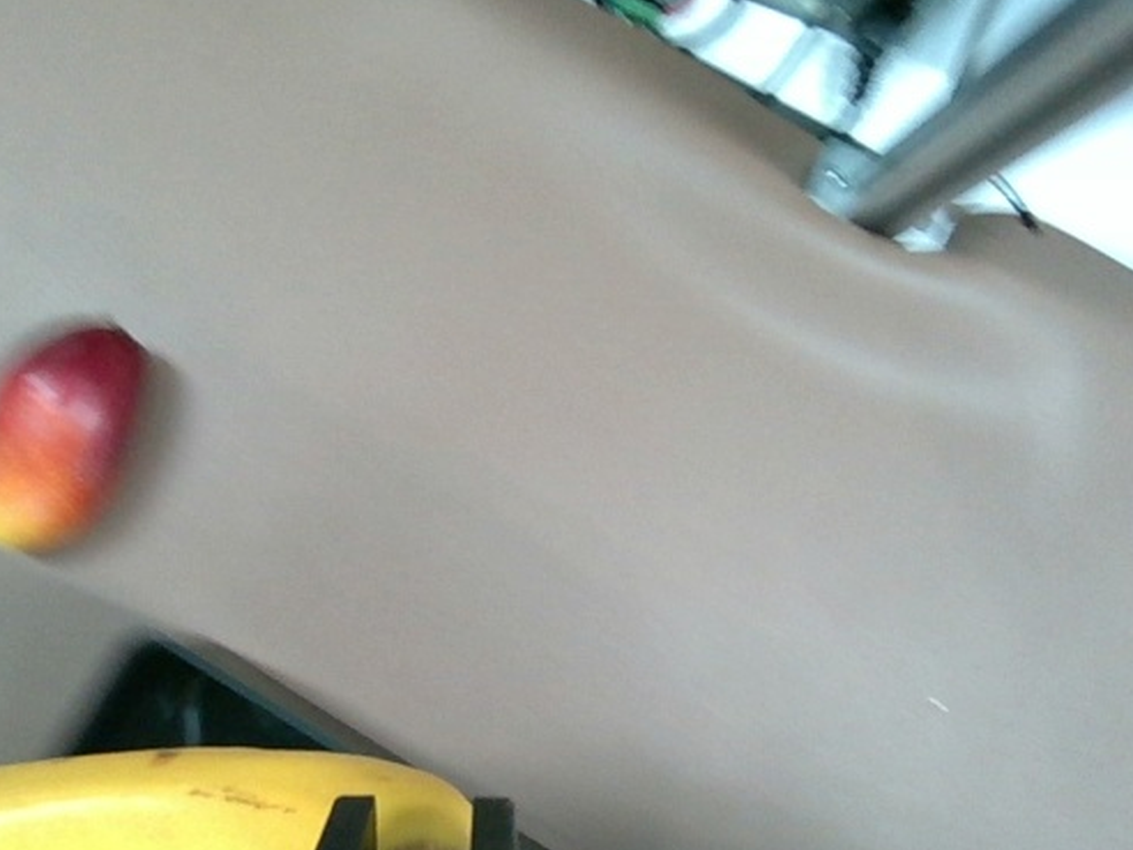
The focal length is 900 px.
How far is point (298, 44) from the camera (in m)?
0.477
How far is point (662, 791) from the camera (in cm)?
48.8
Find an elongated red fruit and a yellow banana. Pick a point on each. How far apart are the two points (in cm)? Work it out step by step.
Elongated red fruit: at (37, 487), depth ≈ 41.5 cm
Yellow banana: at (58, 844), depth ≈ 16.5 cm
Offset in the image plane ≈ 15.2 cm
Depth offset = 41.5 − 16.5 = 25.0 cm
Total distance = √(offset in the image plane² + depth offset²) = √(15.2² + 25.0²) = 29.3 cm
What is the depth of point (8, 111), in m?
0.464
